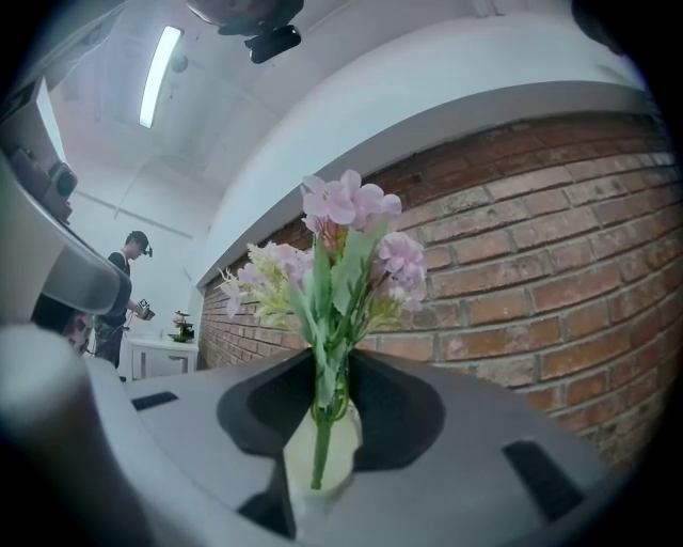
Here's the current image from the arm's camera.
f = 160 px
Looking through the camera, the spot at pixel (306,283) is about 9.7 cm away.
The distance from the camera to the spot at pixel (250,155) is 171.8 cm.
The Euclidean distance from the spot at pixel (250,155) to the spot at pixel (411,331) measures 254.2 cm.
The spot at pixel (199,322) sits deeper in the scene than the spot at pixel (275,191), by 110.2 cm.
